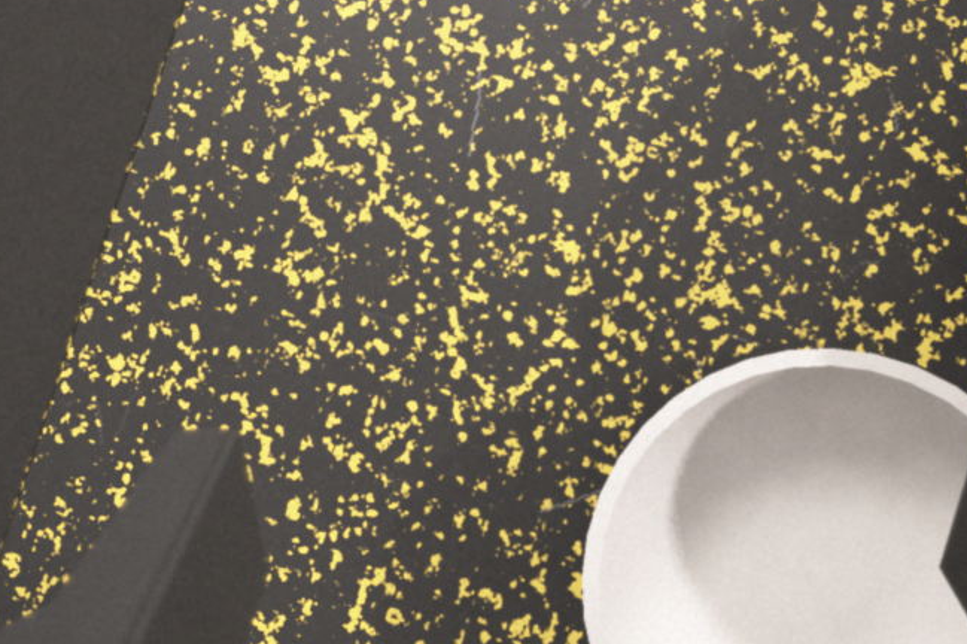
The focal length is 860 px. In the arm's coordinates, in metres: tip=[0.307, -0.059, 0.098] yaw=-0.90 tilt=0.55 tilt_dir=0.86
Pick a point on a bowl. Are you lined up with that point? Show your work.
Bowl: at (787, 510)
Where the gripper would land: (615, 423)
Offset right in the picture ~ 0.034 m
Offset up in the picture ~ -0.017 m
Picture right, in the arm's axes = (cos(yaw), sin(yaw)) = (cos(-0.90), sin(-0.90)) = (0.622, -0.783)
Picture up, in the arm's axes = (-sin(yaw), cos(yaw)) = (0.783, 0.622)
Move = offset right * picture right + offset up * picture up = 0.034 * (0.622, -0.783) + (-0.017) * (0.783, 0.622) = (0.008, -0.037) m
Target = tip + move = (0.307, -0.059) + (0.008, -0.037) = (0.315, -0.096) m
Length of the move = sqrt(0.008**2 + (-0.037)**2) = 0.038 m
Lined up (within 0.02 m)? 0.038 >= 0.02, so no
